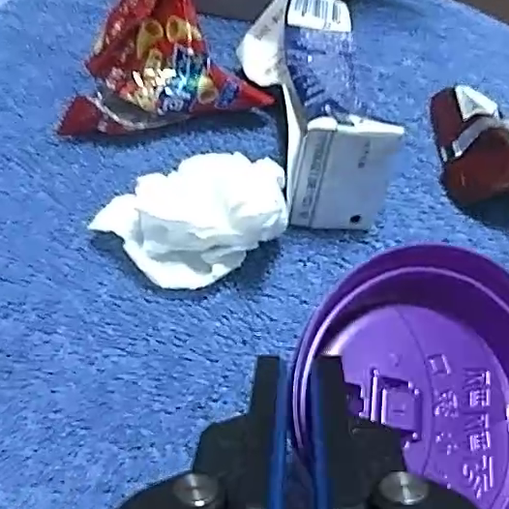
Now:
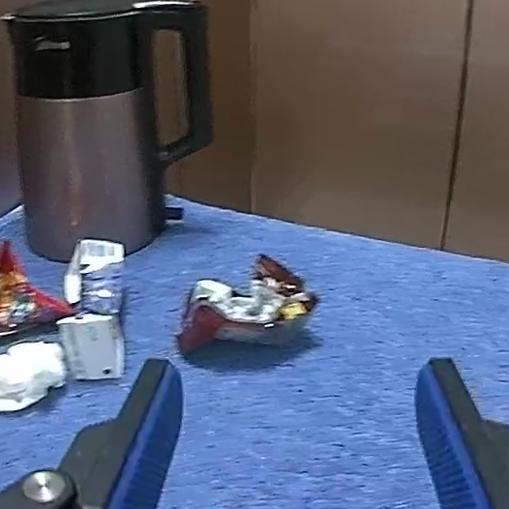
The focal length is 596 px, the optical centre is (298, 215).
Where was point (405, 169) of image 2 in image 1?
out of view
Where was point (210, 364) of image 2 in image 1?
[498, 222]
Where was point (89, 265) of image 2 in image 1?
[302, 28]
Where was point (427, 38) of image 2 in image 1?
out of view
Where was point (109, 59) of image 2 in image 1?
out of view
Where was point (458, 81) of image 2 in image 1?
out of view
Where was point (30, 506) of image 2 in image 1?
on the gripper
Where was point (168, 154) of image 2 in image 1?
out of view
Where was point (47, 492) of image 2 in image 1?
on the gripper
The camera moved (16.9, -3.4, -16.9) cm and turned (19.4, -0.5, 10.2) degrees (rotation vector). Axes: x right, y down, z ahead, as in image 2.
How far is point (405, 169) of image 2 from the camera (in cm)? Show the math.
In image 1: out of view, so can't triangulate
Depth by eye ≈ 122.7 cm
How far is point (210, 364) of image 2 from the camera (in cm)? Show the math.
In image 1: (498, 222)
Lens distortion: too large to triangulate
Depth by eye ≈ 42.7 cm
